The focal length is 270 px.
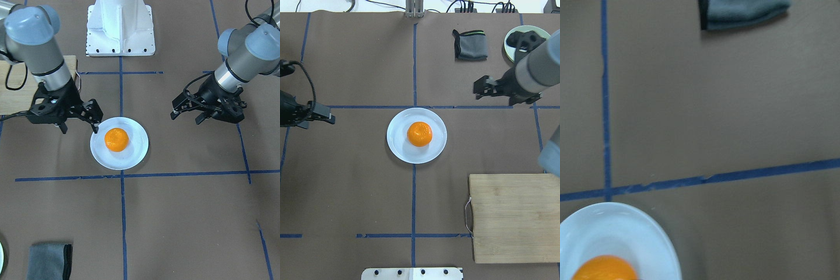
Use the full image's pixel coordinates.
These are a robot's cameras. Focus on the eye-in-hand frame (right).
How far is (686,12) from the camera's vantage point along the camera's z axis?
1.237 feet

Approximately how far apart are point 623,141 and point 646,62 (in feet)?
0.378

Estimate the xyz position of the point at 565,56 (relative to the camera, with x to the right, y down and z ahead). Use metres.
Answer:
(-0.205, -0.127, 0.412)

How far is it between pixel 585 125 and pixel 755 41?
10.20 inches

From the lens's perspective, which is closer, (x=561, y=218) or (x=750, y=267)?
(x=750, y=267)

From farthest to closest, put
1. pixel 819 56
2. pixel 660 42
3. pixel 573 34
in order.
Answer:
pixel 573 34
pixel 660 42
pixel 819 56

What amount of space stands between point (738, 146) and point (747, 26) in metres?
0.159

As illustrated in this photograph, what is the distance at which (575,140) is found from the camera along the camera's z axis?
38.2 cm

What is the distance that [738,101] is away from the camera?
1.106ft

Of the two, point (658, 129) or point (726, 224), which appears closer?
point (726, 224)

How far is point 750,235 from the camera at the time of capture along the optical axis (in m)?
0.308

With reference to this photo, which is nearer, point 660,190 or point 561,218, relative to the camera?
point 660,190

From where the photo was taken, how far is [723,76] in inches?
13.70

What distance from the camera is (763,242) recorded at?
0.303m

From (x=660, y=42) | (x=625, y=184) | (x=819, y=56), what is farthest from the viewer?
(x=660, y=42)

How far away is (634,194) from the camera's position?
0.347 m

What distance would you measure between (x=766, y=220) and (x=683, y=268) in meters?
0.112

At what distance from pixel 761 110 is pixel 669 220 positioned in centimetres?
17.7

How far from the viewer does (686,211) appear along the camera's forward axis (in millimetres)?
328

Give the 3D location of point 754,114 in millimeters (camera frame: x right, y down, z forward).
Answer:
(66, -31, 330)

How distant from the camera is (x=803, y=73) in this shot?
324 millimetres

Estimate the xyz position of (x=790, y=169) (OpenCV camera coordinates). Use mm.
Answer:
(104, 33, 309)

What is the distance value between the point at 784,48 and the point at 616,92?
23.2 centimetres
